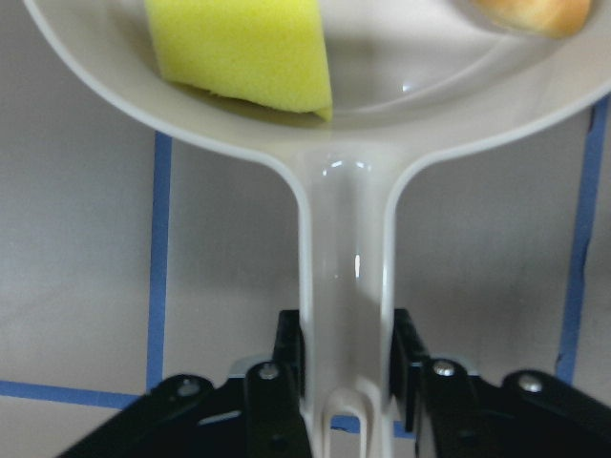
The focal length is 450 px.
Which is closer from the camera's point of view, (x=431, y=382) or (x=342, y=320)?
(x=431, y=382)

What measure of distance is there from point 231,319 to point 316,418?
0.411ft

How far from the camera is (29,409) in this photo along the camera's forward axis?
0.27 metres

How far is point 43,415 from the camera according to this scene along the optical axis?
0.881 ft

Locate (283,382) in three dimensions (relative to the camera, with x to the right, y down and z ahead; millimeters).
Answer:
(-7, 38, 109)

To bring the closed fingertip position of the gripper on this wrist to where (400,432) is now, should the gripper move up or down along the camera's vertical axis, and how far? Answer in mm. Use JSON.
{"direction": "down", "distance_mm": 80}

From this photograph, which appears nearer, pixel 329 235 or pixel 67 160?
pixel 329 235

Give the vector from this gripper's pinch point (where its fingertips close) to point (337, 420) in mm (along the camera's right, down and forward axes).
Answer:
(1, 64, 78)

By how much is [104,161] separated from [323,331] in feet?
0.60

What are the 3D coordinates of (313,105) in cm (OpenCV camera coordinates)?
(0.0, -4.9, 17.8)

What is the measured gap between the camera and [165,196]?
10.12 inches

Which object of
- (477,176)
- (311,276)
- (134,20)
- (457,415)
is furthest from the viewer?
(477,176)

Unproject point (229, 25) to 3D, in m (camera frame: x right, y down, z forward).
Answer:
(-0.032, -0.079, 0.173)

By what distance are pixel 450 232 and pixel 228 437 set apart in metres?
0.18

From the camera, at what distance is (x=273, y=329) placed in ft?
0.85

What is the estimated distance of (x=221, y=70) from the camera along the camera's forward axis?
17.6cm

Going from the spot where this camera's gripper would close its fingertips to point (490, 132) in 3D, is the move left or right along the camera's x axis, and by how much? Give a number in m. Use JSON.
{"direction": "right", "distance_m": 0.044}

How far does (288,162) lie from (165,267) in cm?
14.9

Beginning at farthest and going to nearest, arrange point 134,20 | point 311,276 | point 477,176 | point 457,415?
1. point 477,176
2. point 134,20
3. point 311,276
4. point 457,415

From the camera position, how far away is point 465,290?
0.830 feet

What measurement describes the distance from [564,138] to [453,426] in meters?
0.21

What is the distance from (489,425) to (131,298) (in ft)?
0.74

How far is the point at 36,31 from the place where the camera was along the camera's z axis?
10.00 inches

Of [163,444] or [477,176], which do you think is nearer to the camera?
[163,444]

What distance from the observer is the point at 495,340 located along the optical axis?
0.25 m

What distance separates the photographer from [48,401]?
0.27 metres

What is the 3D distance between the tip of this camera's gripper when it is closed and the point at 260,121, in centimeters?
8.6
